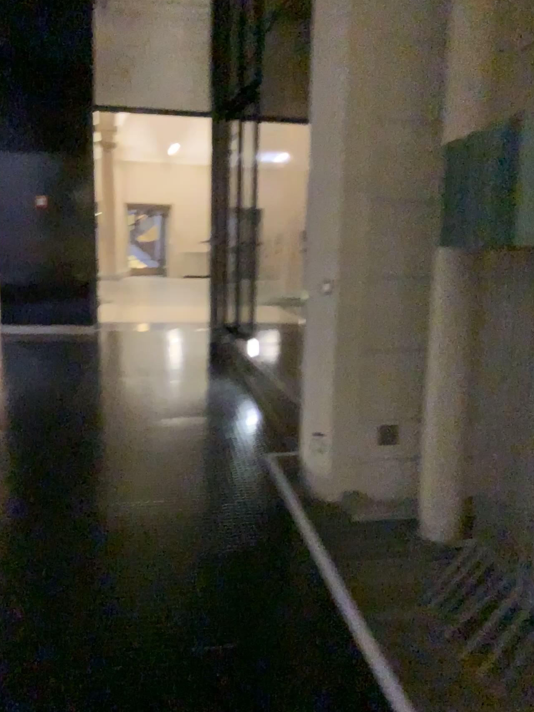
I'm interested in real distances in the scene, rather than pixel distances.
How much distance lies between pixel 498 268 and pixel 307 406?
1.33 metres

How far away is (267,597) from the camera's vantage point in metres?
2.50

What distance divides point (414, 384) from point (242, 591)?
1597mm

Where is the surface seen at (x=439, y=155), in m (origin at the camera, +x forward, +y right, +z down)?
(3.16, 0.81, -0.95)

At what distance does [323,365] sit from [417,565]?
3.86 ft

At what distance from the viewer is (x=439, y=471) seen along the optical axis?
10.2ft

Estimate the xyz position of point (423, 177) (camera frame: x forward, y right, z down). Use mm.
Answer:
(3229, 757, -863)

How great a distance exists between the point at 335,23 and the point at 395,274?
131 cm

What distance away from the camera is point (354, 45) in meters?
3.42

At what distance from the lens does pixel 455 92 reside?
3.47 meters

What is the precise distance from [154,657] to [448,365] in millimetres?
1702

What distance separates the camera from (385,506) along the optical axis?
378 centimetres

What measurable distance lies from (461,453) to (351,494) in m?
0.86

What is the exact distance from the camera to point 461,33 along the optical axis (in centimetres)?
346

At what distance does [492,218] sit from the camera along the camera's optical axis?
2.24 metres

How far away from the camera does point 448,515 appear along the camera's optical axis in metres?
3.18

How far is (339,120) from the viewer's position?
346 cm

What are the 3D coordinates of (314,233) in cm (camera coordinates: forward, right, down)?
(361, 25, -66)
